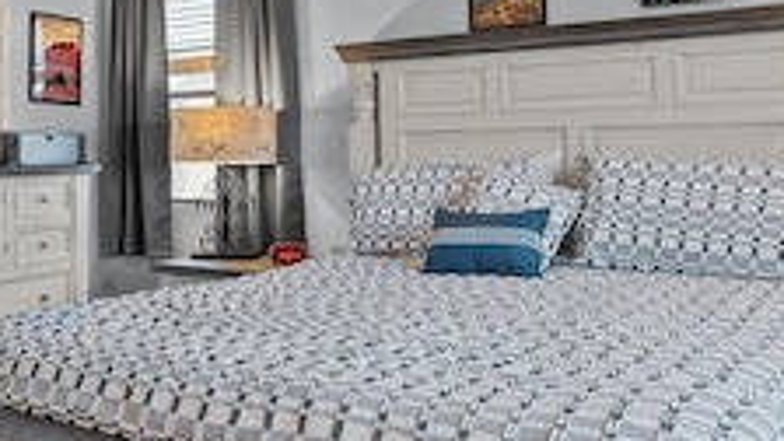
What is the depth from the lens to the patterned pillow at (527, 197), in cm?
331.6
